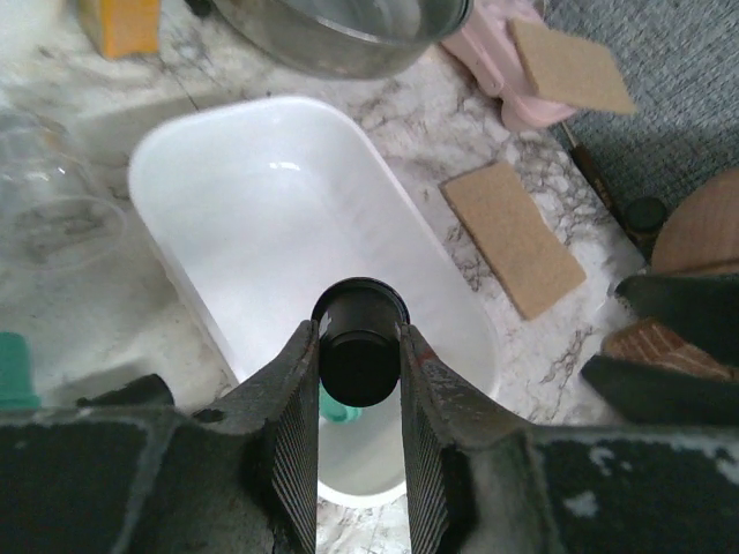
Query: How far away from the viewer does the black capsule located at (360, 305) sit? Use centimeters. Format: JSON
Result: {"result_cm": 15.2}
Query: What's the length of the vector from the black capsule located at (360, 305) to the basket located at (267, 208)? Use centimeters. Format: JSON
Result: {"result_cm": 20.7}
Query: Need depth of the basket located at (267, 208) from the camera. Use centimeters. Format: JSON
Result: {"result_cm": 33.6}
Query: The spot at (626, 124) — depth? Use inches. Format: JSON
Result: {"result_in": 22.1}
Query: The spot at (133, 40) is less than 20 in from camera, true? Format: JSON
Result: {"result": true}
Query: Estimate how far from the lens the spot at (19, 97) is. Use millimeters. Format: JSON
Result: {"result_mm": 292}
